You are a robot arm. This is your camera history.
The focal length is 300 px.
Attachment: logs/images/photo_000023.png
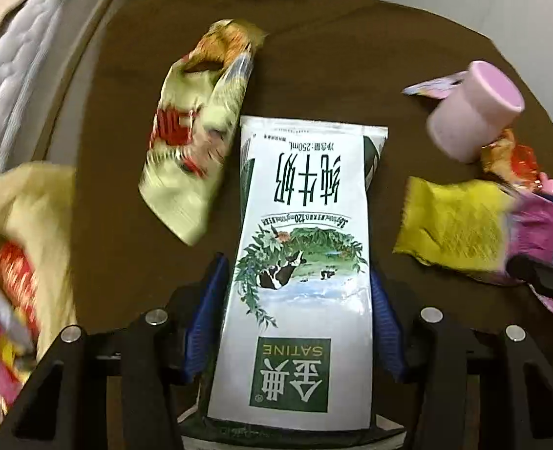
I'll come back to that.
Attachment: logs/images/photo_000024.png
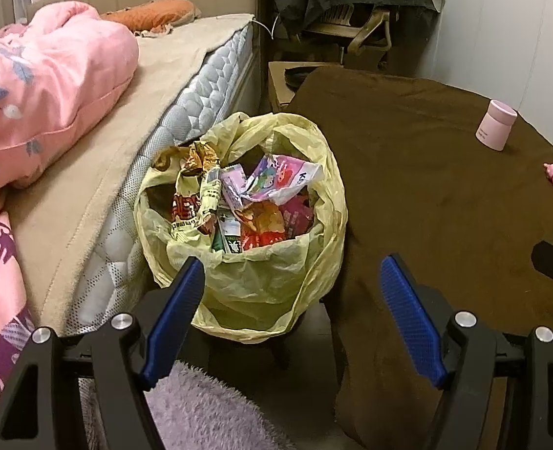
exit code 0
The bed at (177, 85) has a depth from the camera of 46 cm.
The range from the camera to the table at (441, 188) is 29 cm.
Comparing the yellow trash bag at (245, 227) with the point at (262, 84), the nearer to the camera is the yellow trash bag at (245, 227).
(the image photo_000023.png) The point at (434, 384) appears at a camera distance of 5 cm.
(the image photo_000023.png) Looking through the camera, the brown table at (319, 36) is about 22 cm away.
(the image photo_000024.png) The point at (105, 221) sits 26 cm from the camera.
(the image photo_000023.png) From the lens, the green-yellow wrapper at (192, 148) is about 14 cm away.
